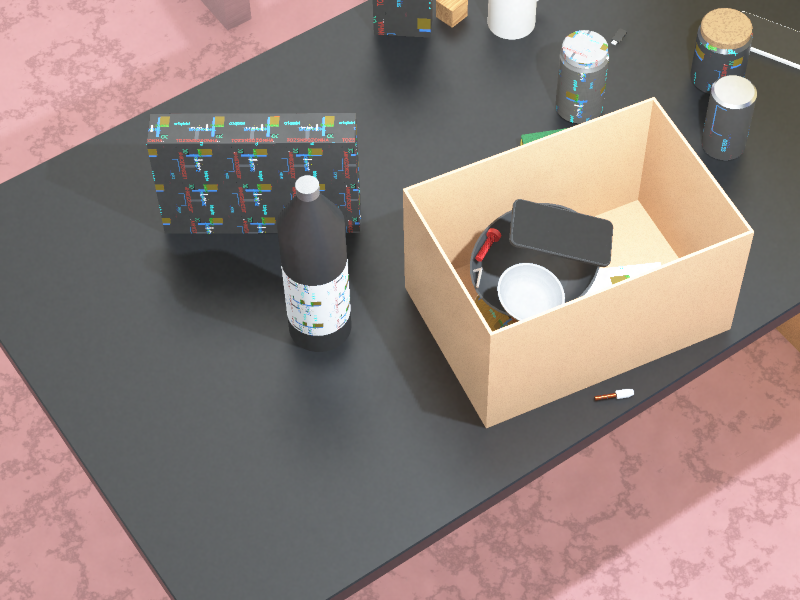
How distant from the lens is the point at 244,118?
2.394 m

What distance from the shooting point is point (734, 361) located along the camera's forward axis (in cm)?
338.7

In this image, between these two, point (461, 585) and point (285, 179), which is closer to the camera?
point (285, 179)

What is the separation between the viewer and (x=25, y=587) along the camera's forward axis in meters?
3.126

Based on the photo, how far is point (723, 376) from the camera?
3367 mm

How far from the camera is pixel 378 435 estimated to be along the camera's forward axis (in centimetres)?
232.7

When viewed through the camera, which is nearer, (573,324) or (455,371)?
(573,324)

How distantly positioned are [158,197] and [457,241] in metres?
0.430

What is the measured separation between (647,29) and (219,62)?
1.375 metres

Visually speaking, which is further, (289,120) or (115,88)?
(115,88)

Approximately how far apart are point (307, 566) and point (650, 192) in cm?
74.6

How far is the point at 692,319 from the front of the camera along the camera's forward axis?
2.349 m

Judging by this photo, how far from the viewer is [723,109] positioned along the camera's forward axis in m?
2.509

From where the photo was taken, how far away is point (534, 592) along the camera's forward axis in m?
3.105

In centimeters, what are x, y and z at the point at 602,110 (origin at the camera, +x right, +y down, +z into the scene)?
(31.0, -29.0, 265.1)

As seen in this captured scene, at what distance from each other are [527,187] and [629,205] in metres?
0.214

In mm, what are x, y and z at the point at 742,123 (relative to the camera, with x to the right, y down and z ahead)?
(500, -257, 2531)

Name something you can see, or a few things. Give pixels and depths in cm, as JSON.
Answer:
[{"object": "bottle", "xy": [314, 268], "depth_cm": 225.0}, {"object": "plug", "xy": [616, 395], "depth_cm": 234.9}]
